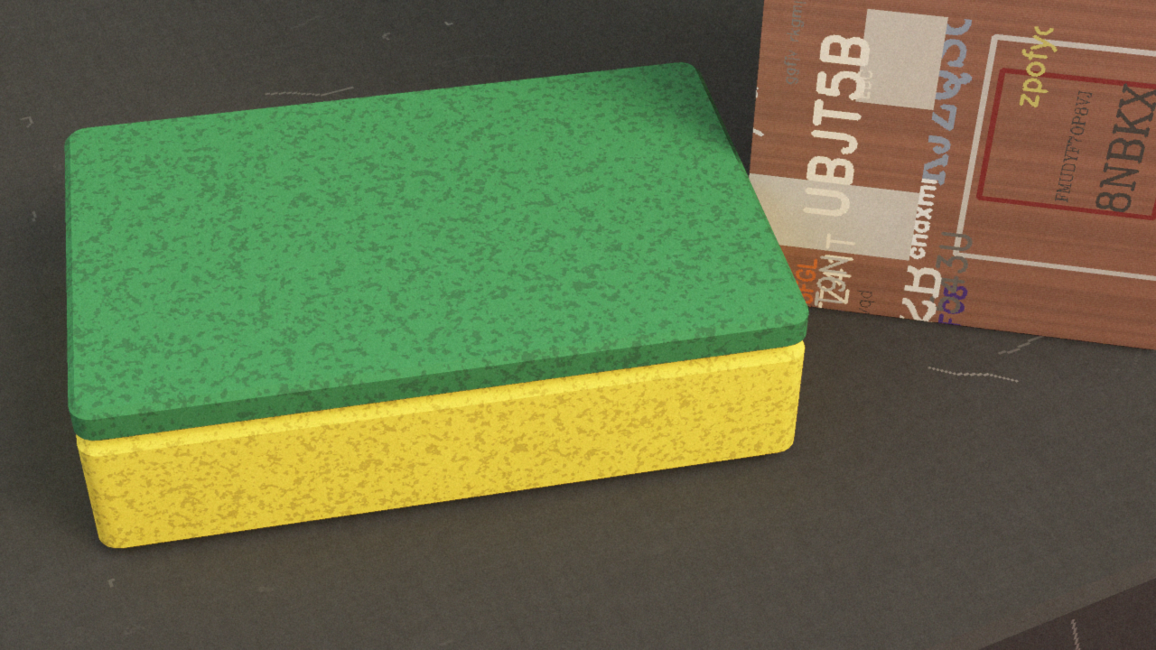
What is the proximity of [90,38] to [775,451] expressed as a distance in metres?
0.172

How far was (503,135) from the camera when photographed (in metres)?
0.304

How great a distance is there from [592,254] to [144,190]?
0.071 metres

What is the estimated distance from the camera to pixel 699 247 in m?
0.283

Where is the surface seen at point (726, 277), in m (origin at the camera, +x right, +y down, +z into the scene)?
(0.022, -0.007, 0.278)

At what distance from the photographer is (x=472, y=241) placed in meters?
0.284

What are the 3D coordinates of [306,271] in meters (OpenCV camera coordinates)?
(-0.040, -0.008, 0.278)

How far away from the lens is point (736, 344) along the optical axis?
27.2 centimetres

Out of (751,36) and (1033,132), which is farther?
(751,36)

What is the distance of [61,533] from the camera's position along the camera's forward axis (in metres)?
0.278

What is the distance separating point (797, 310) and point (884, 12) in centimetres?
4.6

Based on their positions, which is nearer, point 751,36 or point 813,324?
point 813,324

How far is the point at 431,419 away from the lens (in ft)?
0.883

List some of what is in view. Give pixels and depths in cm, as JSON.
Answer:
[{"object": "sponge", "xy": [418, 301], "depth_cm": 27.3}]

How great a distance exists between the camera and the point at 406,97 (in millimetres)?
312

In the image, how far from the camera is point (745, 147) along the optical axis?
351mm

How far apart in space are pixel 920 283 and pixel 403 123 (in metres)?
0.088

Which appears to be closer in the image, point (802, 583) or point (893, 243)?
point (802, 583)
